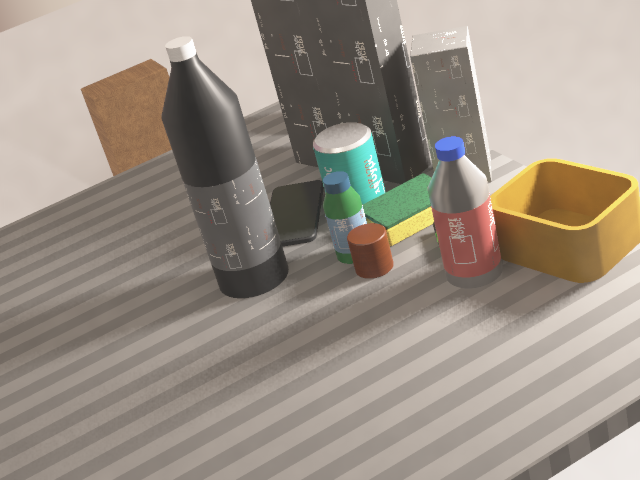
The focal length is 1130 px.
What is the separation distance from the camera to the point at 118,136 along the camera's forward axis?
11.493 ft

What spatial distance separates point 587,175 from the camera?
4.180 ft

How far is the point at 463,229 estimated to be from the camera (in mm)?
1205

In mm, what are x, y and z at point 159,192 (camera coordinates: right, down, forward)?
(-231, -68, 1624)

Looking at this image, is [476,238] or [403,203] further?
[403,203]

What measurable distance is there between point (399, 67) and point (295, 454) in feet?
1.805

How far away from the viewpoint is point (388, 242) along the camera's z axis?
130.5cm

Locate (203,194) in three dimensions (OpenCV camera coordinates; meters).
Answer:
(-0.131, -0.051, 1.265)

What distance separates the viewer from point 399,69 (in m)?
1.414

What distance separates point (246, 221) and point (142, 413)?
0.247m

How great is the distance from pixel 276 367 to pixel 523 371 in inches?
10.48

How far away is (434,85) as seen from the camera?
1.364 meters

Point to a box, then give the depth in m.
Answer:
(450, 93), 1.368 m

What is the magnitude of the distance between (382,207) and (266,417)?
0.349 metres

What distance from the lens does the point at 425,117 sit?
4.557ft

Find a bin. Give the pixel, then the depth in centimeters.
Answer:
(567, 205), 132.3 centimeters

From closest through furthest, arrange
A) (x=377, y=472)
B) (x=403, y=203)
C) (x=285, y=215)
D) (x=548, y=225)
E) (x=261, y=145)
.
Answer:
(x=377, y=472) < (x=548, y=225) < (x=403, y=203) < (x=285, y=215) < (x=261, y=145)

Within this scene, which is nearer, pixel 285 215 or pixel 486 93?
pixel 285 215

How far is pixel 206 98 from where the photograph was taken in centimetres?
121.6
